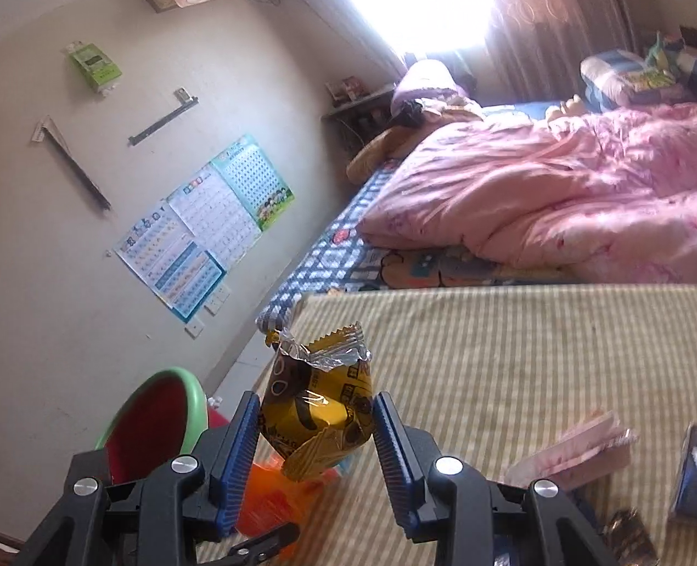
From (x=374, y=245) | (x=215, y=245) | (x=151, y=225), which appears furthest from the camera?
(x=215, y=245)

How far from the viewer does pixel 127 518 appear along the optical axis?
5.0 cm

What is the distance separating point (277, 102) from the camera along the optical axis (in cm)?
224.8

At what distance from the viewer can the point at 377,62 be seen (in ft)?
7.66

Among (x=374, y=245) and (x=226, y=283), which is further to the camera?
(x=226, y=283)

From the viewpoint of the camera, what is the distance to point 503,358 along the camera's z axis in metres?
0.28

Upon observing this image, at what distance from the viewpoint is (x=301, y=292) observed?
3.756 feet

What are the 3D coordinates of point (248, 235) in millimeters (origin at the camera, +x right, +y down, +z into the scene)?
(-613, -304, 2033)

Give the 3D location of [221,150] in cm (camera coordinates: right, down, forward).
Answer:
(-75.7, -84.5, 188.1)

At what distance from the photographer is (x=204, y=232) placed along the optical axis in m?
1.79

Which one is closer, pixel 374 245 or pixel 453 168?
pixel 453 168

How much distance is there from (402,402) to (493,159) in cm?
91.3

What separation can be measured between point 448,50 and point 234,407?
9.356 feet

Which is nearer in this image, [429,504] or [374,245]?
[429,504]

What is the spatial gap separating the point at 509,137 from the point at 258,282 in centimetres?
163.8

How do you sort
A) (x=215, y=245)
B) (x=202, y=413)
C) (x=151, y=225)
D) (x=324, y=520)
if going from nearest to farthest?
(x=324, y=520) → (x=202, y=413) → (x=151, y=225) → (x=215, y=245)

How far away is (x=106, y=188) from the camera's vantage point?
1.32 metres

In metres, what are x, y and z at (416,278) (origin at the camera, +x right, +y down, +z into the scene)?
(0.194, -0.014, 0.957)

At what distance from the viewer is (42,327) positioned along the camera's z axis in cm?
105.9

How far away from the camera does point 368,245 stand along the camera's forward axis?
1.20 metres

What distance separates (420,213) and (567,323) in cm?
71.0

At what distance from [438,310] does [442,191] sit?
671mm

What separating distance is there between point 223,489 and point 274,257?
218.5cm
